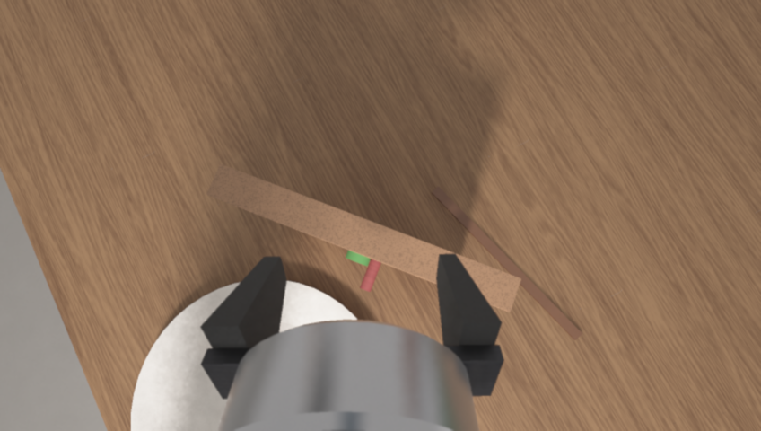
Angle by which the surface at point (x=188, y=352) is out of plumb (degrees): 73 deg
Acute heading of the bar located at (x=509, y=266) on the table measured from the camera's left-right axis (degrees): 47 deg
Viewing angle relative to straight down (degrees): 8 deg
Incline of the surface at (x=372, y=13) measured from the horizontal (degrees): 0 deg
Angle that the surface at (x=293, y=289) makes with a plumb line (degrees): 70 deg
